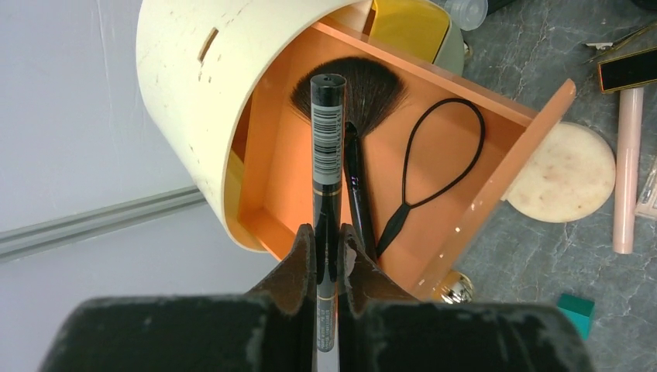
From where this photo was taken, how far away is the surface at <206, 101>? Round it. 8in
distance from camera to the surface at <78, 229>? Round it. 20in
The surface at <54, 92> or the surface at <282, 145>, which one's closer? the surface at <282, 145>
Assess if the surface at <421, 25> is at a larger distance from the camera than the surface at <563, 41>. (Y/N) N
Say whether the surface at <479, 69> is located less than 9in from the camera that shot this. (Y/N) N
